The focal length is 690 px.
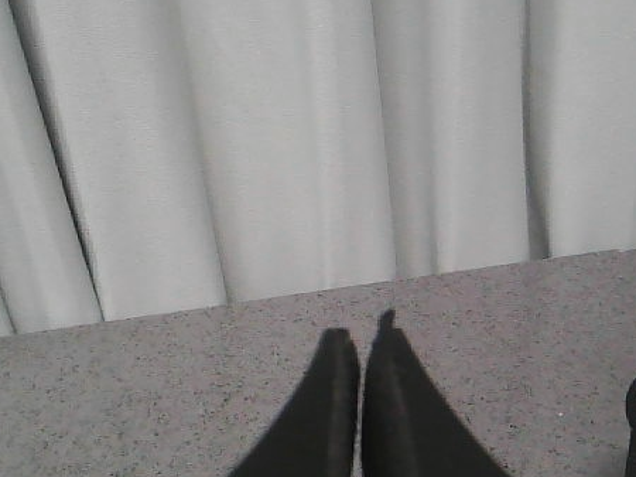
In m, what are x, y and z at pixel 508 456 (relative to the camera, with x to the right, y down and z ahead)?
(0.124, 0.140, 0.461)

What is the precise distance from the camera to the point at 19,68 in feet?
1.691

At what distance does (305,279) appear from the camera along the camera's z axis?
0.658m

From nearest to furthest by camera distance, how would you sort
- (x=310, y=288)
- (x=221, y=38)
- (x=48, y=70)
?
(x=48, y=70), (x=221, y=38), (x=310, y=288)

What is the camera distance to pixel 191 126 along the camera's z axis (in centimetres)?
57.2

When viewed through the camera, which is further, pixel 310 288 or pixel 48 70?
pixel 310 288

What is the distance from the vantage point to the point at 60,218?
57.3 centimetres

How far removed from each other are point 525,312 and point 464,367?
0.305 feet

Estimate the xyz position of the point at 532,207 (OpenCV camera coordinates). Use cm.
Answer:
(21.1, -3.0, 67.5)

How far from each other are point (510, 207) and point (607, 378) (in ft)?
0.625

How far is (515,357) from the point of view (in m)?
0.546

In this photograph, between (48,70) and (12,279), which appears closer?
(48,70)

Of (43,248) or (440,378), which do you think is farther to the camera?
(43,248)

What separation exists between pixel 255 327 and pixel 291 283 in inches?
2.81

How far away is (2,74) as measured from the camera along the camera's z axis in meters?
0.511

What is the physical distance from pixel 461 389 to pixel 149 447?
0.728 ft

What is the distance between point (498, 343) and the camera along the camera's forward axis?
564 millimetres

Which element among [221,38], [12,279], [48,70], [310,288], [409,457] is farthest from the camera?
[310,288]

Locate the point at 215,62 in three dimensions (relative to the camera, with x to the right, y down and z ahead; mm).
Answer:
(-84, -144, 571)

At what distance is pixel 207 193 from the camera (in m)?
0.609

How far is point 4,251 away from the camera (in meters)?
0.593

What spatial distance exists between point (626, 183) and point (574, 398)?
241 mm
